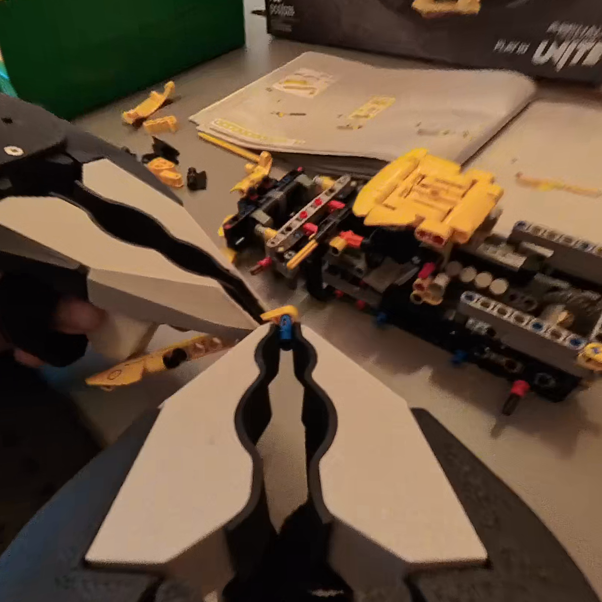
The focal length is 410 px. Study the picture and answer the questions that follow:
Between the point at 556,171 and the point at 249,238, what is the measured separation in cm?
23.6

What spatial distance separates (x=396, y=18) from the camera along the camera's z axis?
1.619 feet

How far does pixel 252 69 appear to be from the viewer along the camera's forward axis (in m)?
0.524

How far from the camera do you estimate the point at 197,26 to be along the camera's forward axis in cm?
51.9

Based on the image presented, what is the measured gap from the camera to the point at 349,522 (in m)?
0.063

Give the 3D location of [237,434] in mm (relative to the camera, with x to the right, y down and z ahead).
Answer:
(-14, 30, 84)

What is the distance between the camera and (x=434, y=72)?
0.454 metres

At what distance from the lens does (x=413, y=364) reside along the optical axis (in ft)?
0.737

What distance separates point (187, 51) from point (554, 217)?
440 millimetres

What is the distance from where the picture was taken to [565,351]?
18.1 centimetres

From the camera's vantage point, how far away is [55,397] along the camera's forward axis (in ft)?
0.677

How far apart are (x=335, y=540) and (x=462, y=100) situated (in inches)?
16.46

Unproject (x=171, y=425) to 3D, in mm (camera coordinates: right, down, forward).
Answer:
(-29, 28, 86)

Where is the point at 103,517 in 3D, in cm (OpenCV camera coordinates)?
(-3.5, 3.8, 6.4)

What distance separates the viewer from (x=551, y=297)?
0.221m
